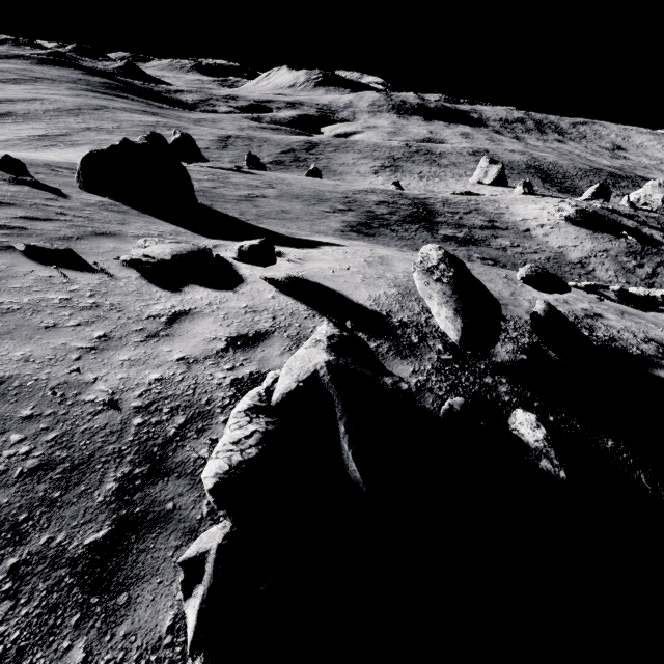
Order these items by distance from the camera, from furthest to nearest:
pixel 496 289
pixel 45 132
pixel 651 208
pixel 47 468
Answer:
pixel 45 132 > pixel 651 208 > pixel 496 289 > pixel 47 468

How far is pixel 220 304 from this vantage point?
186 inches

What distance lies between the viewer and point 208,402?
9.67 feet

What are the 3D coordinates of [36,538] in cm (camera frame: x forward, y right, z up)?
(191, -169, -119)

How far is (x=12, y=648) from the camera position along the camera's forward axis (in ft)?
5.06

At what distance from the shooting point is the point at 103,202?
9023 mm

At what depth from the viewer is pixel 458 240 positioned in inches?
703

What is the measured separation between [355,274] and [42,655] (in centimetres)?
637

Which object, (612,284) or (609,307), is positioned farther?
(612,284)

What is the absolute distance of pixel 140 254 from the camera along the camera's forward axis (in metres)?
5.86

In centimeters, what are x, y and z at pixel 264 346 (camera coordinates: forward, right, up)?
(388, -79, -16)

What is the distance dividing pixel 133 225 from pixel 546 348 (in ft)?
29.1

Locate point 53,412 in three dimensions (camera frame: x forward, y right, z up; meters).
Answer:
(2.59, -2.17, -0.63)

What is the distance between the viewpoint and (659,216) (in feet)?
128

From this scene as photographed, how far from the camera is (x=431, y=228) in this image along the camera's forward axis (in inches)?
752

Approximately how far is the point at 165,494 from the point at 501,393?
347 centimetres

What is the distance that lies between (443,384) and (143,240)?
6.13 metres

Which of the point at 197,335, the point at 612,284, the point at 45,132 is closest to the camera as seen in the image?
the point at 197,335

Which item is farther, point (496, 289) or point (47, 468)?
point (496, 289)

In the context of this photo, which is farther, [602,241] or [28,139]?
[28,139]

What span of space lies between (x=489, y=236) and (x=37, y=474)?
75.6ft

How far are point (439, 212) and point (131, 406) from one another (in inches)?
956

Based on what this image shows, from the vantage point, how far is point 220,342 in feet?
12.5
